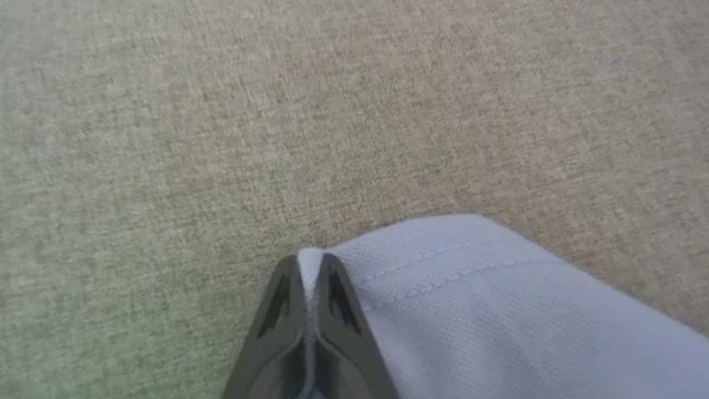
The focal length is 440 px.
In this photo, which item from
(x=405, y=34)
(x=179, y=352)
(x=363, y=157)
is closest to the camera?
(x=179, y=352)

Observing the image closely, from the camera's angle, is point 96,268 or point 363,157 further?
point 363,157

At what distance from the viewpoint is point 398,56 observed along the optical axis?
135 millimetres

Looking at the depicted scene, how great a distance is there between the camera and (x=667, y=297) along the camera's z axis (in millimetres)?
123

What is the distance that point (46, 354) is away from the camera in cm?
9.1

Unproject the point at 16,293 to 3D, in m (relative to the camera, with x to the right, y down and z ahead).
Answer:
(-0.077, 0.021, 0.093)

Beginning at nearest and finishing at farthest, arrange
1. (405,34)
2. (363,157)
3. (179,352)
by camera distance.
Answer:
(179,352) → (363,157) → (405,34)

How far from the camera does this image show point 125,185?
10.5cm

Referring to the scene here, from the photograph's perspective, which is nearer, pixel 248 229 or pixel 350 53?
pixel 248 229

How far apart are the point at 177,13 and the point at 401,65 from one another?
0.227 feet

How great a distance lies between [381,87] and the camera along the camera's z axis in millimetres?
129

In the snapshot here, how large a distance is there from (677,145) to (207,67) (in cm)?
14.4

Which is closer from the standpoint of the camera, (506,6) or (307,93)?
(307,93)

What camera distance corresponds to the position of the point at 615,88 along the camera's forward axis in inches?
5.66

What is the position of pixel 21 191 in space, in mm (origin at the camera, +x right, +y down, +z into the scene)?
(-81, -2, 100)

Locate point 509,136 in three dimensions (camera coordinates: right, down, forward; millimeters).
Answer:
(44, -18, 130)

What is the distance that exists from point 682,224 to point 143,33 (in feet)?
0.548

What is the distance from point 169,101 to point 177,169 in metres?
0.021

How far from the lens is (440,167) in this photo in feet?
0.402

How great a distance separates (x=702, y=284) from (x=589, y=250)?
3.6cm

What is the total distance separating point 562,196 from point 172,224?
0.105 meters

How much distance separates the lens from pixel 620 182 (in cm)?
13.2

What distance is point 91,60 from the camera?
0.116 meters
